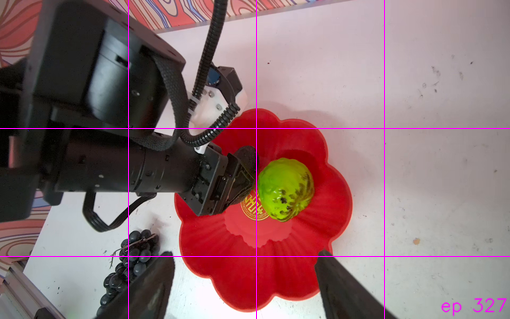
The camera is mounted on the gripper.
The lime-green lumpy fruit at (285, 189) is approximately 7.3 centimeters in width.
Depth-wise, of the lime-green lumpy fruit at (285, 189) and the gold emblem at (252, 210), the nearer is the lime-green lumpy fruit.
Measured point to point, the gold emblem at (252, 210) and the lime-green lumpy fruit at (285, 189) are 9.8 centimeters apart.
